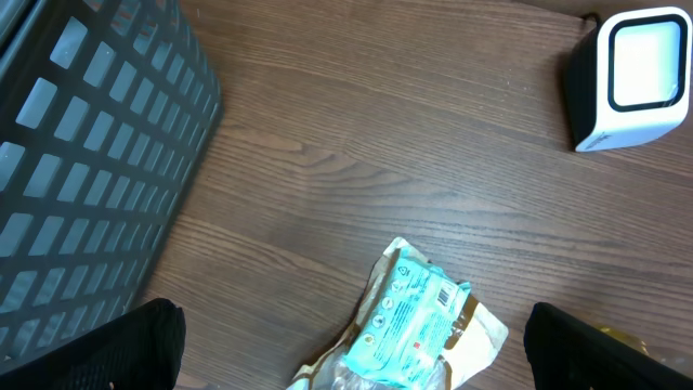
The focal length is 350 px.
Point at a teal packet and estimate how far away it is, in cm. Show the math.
Pixel: (395, 350)
Edge pixels: (374, 305), (444, 342)
Apparent span = √((444 − 374)² + (342 − 305)²) = 79 px
True span ≈ 7.4 cm
Distance from the camera = focal length × true span / apparent span = 350 × 7.4 / 79 = 32.8 cm
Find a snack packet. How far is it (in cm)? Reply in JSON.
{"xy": [425, 336], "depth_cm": 33.2}
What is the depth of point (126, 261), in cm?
31.5
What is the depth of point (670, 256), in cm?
37.9
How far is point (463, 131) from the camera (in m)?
0.41
